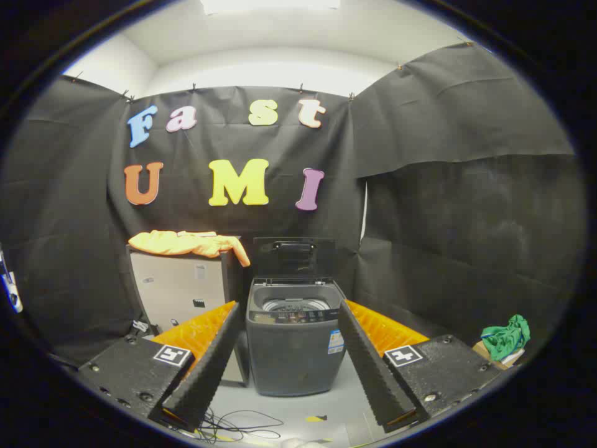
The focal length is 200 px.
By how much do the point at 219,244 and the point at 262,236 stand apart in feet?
1.998

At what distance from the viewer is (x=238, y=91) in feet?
3.446

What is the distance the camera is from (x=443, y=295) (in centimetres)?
62.5

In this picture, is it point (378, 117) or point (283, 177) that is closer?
point (378, 117)

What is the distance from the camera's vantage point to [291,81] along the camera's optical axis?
3.509ft

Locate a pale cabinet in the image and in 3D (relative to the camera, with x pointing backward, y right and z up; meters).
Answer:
[179,288], at (-0.553, -0.399, -0.247)

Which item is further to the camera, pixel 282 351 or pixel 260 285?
pixel 260 285

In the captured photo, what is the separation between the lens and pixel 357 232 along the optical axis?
48.53 inches

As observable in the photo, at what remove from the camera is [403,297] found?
0.843 metres

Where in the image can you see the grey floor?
(326,404)

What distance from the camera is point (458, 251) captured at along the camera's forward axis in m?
0.587

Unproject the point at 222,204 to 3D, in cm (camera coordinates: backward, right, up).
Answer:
(-114.3, -45.8, 13.6)

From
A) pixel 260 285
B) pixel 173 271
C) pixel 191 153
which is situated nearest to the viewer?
pixel 173 271

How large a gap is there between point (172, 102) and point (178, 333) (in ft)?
5.422

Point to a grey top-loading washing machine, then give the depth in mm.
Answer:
(293, 338), 574 mm

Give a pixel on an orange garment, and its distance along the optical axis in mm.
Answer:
(189, 244), 559 mm

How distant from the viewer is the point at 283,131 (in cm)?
114.6

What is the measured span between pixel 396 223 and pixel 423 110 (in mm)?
661

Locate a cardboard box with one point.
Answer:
(481, 350)

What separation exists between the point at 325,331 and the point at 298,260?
0.369m

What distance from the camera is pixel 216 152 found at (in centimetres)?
109.4

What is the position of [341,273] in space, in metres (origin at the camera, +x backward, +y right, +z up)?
(-1.237, 0.276, -0.364)
